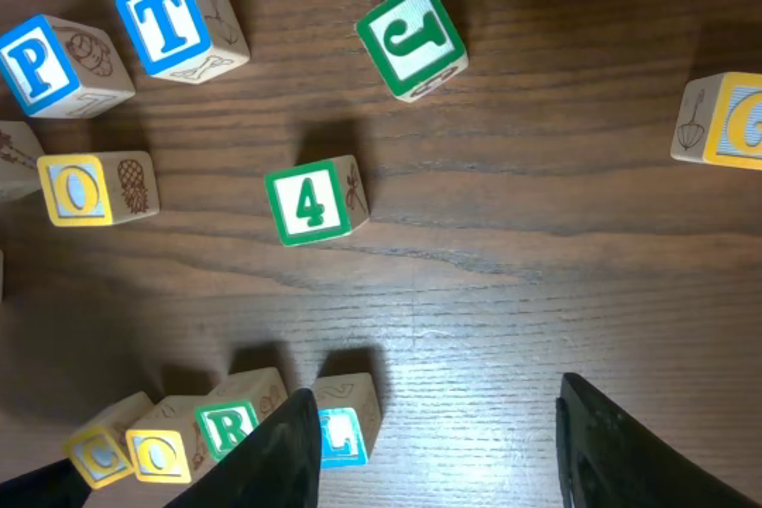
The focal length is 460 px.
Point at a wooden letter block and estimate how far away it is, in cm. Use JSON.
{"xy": [745, 113], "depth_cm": 15.0}
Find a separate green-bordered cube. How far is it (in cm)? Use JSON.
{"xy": [227, 421], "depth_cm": 20.8}
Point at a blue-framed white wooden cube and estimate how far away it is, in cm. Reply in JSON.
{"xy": [55, 57], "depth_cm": 17.6}
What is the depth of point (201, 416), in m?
0.21
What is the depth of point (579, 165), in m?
0.19
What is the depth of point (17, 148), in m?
0.21
